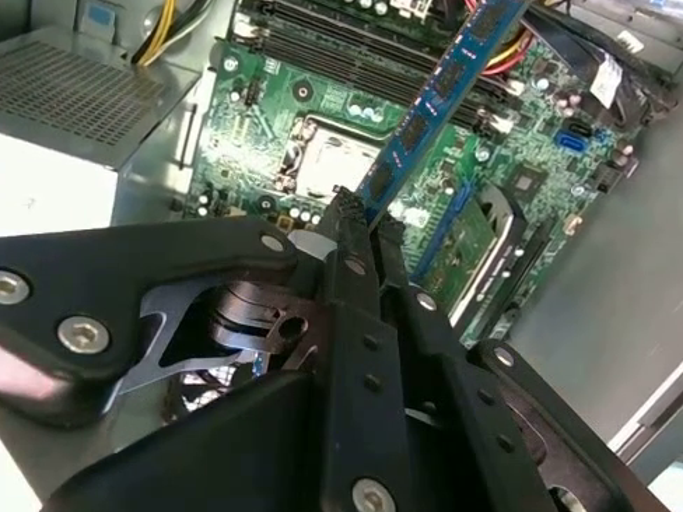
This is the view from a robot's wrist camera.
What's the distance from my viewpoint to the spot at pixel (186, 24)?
Maybe 0.291 metres.
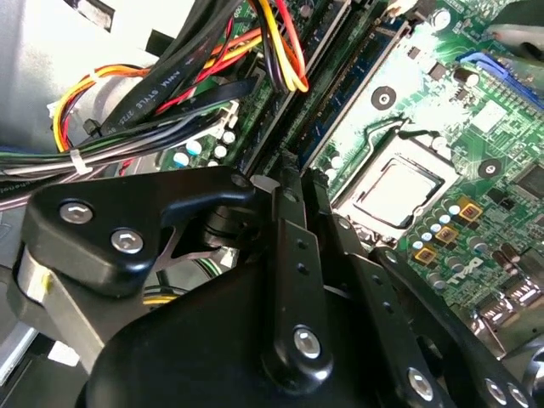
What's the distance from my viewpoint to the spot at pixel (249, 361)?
Maybe 0.062 metres.
